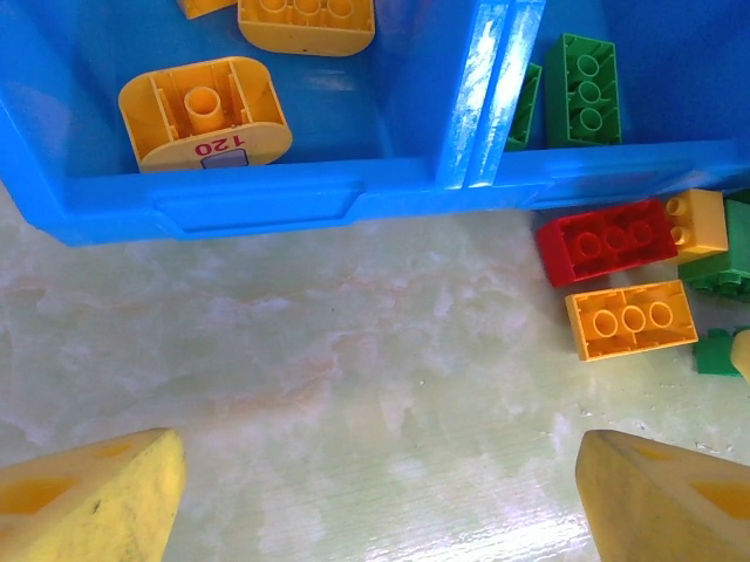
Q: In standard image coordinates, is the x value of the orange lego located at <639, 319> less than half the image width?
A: no
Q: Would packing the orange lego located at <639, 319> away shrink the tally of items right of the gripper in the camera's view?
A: yes
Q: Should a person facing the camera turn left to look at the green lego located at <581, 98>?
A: yes
